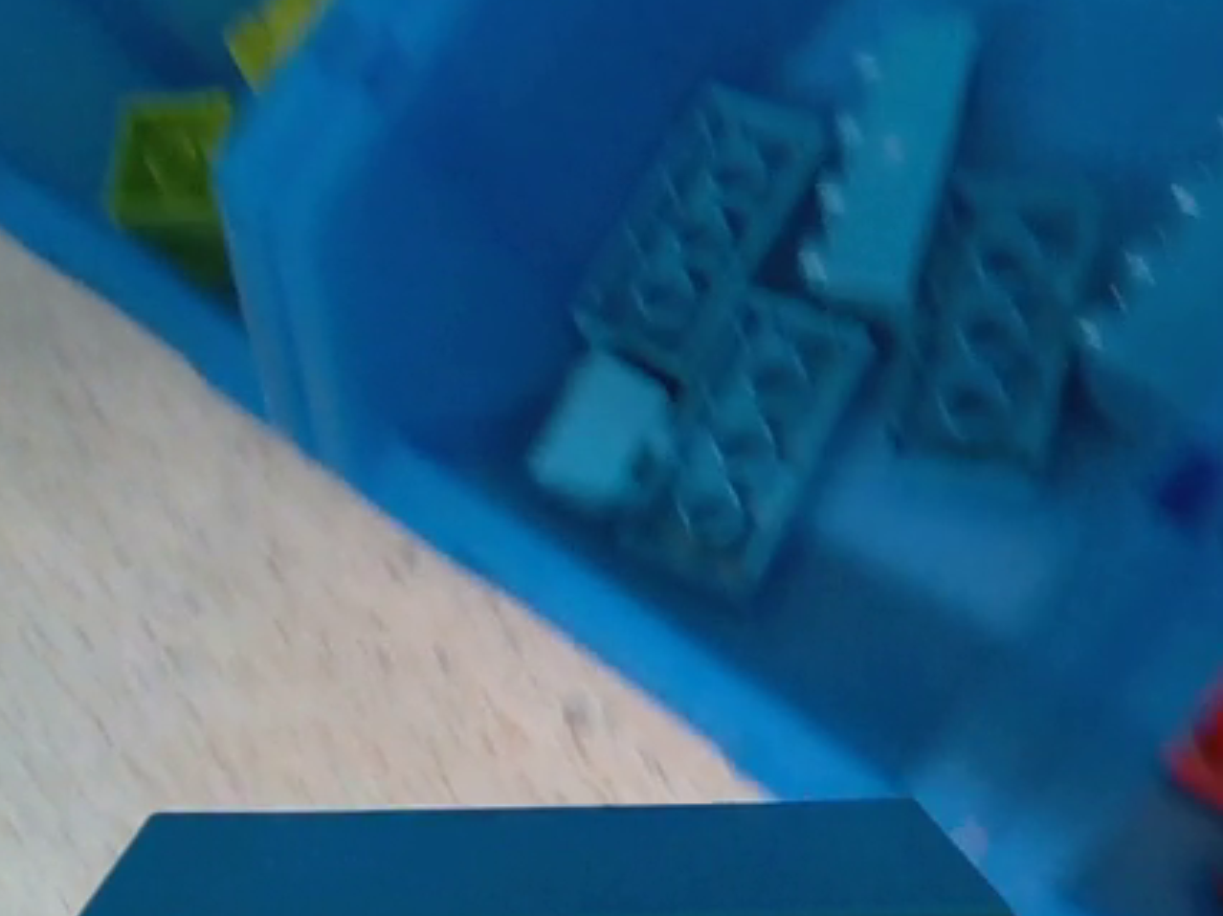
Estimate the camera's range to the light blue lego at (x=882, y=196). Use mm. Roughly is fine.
238
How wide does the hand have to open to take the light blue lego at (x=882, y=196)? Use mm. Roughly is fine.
25
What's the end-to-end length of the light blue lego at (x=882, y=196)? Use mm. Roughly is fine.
67
